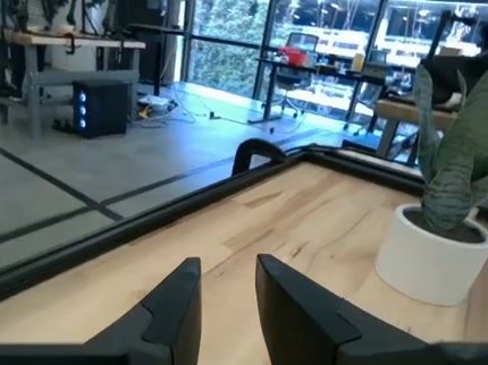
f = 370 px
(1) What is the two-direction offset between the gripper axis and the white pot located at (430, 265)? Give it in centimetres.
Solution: right: 22.8 cm, down: 12.4 cm
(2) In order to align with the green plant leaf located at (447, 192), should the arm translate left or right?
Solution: right
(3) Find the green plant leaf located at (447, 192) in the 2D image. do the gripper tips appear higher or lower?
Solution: lower
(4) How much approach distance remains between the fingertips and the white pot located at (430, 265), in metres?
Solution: 0.229 m
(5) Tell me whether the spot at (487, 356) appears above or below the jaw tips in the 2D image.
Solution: below
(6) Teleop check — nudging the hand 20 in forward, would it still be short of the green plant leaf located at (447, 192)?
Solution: nope
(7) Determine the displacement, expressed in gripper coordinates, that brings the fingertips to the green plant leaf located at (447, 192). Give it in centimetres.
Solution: right: 23.8 cm, down: 5.1 cm, forward: 24.5 cm
